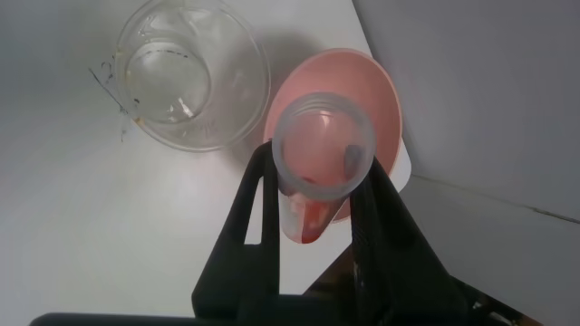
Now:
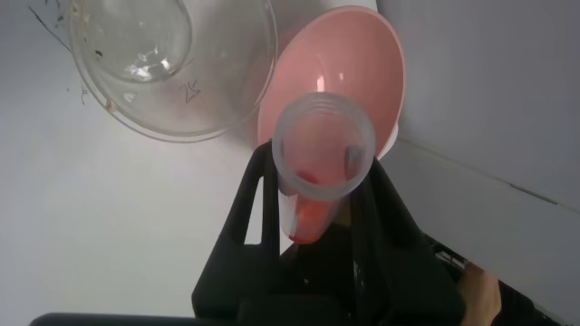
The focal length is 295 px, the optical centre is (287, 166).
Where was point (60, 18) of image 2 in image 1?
[110, 76]
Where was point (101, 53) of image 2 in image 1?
[138, 101]
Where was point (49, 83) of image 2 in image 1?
[98, 125]
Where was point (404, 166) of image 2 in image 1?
[425, 203]
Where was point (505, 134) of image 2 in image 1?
[511, 155]
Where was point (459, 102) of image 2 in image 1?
[461, 130]
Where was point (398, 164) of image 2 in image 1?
[419, 202]
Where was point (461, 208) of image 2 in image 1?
[492, 243]
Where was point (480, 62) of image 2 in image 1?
[470, 88]
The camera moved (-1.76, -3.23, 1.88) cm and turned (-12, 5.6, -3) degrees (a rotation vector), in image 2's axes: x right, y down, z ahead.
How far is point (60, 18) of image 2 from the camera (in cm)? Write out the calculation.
Match in image 1: (110, 76)
Lens distortion: small
Without the rotation = (110, 76) rotated by (12, -5.6, 3) degrees = (55, -19)
Parallax in y = -19 − 18 = -37 px
Pixels from centre = -19 − 166 = -185 px
Depth = (focal length × move down − pixels from centre × move ahead) ÷ parallax = (295 × (-3.23) − (-185) × 1.88) ÷ (-37) = (-952.85 − (-347.8)) ÷ (-37) = -605.05 ÷ (-37) = 16.4 cm
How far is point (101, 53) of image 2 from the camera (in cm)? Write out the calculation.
Match in image 1: (138, 101)
Lens distortion: small
Without the rotation = (138, 101) rotated by (12, -5.6, 3) degrees = (92, 16)
Parallax in y = 16 − 53 = -37 px
Pixels from centre = 16 − 166 = -150 px
Depth = (focal length × move down − pixels from centre × move ahead) ÷ parallax = (295 × (-3.23) − (-150) × 1.88) ÷ (-37) = (-952.85 − (-282)) ÷ (-37) = -670.85 ÷ (-37) = 18.1 cm
